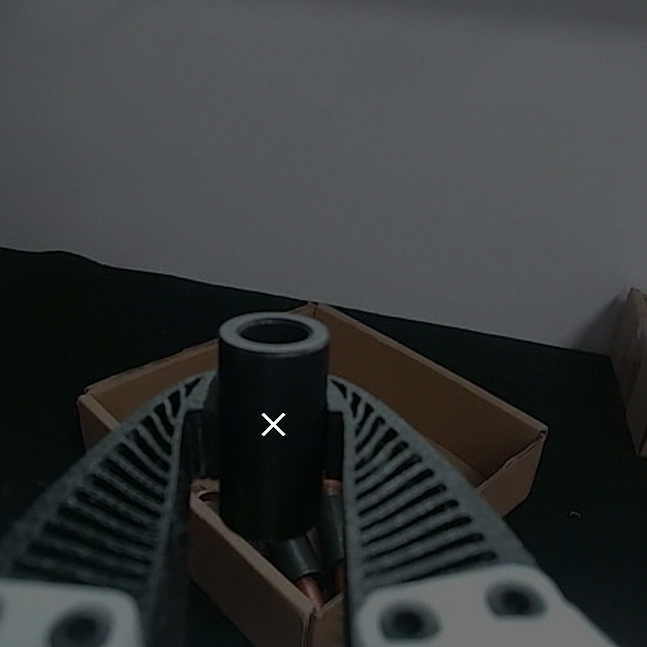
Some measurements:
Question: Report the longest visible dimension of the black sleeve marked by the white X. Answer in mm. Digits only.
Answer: 41

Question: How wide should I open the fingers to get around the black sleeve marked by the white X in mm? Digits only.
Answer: 18

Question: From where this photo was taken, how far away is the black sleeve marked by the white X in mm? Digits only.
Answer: 114

